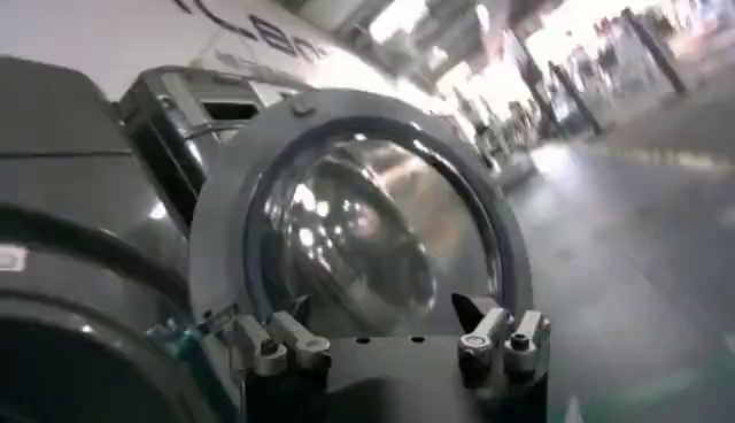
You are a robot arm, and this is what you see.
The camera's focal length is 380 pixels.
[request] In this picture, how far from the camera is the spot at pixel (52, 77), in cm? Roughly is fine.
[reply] 44
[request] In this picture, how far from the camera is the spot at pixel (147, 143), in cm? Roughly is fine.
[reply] 60
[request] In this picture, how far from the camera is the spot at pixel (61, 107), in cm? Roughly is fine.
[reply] 43
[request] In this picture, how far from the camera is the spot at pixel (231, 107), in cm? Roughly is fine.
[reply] 70
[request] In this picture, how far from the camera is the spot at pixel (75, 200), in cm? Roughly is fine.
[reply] 38
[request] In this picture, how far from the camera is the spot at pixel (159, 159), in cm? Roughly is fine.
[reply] 60
